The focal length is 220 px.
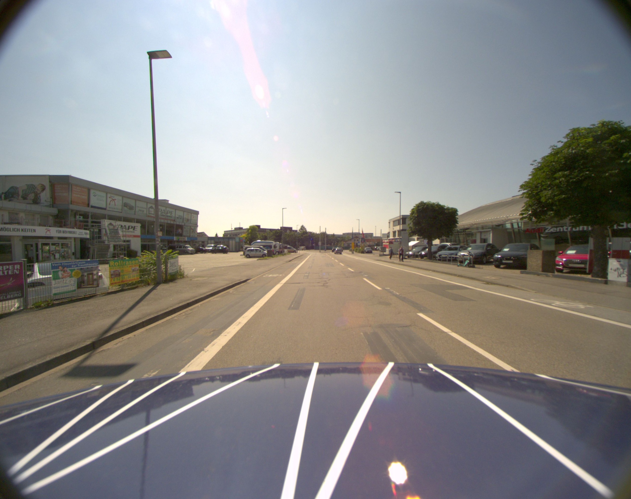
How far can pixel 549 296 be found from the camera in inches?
317

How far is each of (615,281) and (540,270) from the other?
10.3ft

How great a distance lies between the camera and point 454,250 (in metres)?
22.0

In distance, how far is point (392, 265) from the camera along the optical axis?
20232 millimetres

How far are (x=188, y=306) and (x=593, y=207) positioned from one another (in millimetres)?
15759

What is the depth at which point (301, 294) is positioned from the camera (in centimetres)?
834

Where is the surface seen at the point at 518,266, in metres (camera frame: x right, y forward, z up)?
(13.13, 14.39, -0.95)

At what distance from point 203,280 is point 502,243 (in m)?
28.3

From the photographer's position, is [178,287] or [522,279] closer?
[178,287]

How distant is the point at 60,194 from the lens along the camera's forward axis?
2814 centimetres

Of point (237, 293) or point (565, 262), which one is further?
point (565, 262)

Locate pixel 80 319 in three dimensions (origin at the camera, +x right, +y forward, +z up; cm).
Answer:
(-530, 497, -152)

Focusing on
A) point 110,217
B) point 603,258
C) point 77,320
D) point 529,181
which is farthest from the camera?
point 110,217

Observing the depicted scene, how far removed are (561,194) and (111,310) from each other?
1629cm

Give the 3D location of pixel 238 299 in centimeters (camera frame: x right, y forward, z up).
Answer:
(-273, 775, -166)

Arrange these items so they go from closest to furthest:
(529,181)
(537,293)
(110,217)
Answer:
1. (537,293)
2. (529,181)
3. (110,217)

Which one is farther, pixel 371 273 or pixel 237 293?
pixel 371 273

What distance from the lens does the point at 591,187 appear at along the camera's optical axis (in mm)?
8353

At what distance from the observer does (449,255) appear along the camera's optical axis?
21.4 meters

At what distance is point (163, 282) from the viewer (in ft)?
31.6

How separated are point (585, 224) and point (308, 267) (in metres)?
16.0

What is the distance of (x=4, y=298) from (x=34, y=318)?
651mm

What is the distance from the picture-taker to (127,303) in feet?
21.2
